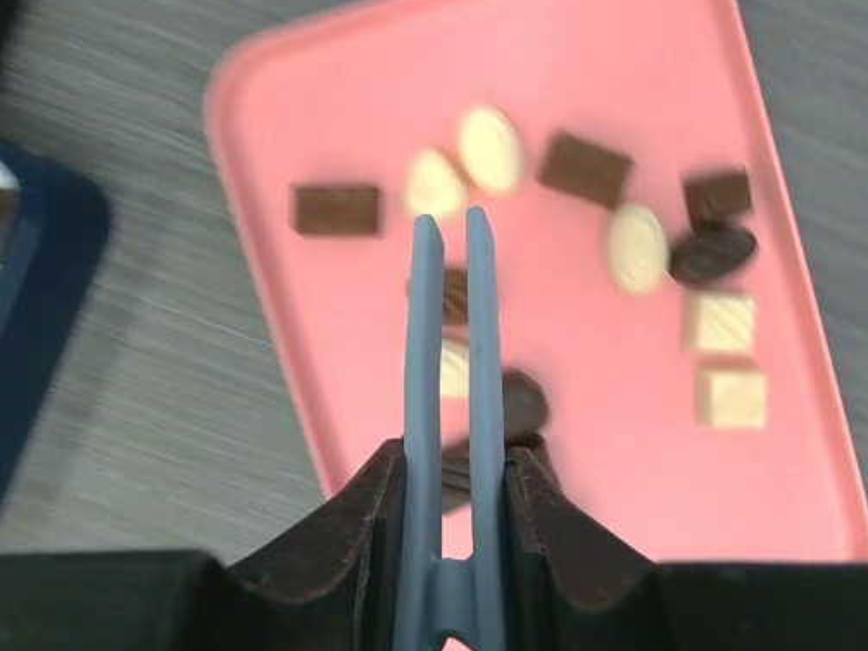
Quick one: left or right to line the gripper up with the brown chocolate at (578,168)?
right
Which way does the pink tray at (625,56) need to move, left or right, to be horizontally centred in the photo?
left
To place the pink tray at (625,56) at the brown chocolate at (578,168), would a person move it down or up in the picture?
down
